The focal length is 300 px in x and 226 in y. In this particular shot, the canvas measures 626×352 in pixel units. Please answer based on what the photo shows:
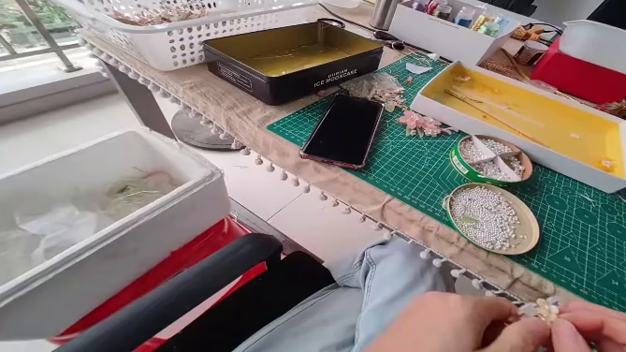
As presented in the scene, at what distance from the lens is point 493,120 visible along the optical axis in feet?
1.422

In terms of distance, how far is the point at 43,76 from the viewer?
1359 millimetres

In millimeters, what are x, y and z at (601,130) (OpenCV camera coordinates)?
(491, -97, 423)

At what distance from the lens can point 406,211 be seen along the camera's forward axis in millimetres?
322

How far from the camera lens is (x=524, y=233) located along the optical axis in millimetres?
307

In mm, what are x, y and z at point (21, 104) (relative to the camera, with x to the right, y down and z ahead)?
(-1249, -429, 1454)

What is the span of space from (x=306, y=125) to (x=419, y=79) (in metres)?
0.272

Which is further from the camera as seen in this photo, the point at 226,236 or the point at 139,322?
the point at 226,236

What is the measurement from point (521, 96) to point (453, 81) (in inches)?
5.12

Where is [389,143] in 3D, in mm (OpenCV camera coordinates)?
(103, -57, 383)

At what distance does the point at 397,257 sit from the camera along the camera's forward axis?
0.426 m

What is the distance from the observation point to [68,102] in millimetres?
1510

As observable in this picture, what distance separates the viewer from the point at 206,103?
0.420m

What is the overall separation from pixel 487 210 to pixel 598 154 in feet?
0.965

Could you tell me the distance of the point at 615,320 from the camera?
6.68 inches

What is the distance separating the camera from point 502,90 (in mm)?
483

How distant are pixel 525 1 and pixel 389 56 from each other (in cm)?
169.4

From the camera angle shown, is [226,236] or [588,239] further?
[226,236]

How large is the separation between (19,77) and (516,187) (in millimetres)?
1918

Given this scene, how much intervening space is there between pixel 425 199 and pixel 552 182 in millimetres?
201
